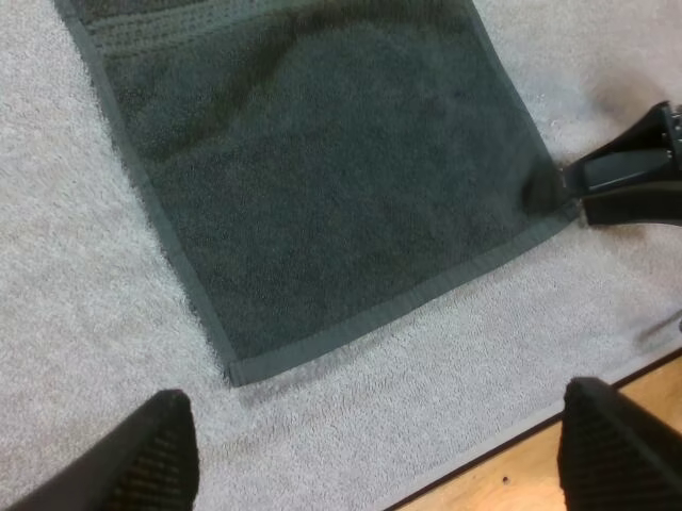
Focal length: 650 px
the surface at column 209, row 464 or the surface at column 590, row 70 in front:
the surface at column 209, row 464
the surface at column 388, row 422 z distance from camera:
38.7 centimetres
viewer distance to the surface at column 199, row 409:
34.5 centimetres
Euclidean the surface at column 590, row 70–the surface at column 313, row 456:
38.8 centimetres
more distant: the surface at column 313, row 456 or the surface at column 582, row 358:
the surface at column 582, row 358
depth of the surface at column 14, row 197:
34.4 centimetres
distance the surface at column 199, row 409 to the surface at column 388, row 422:
11.2 centimetres
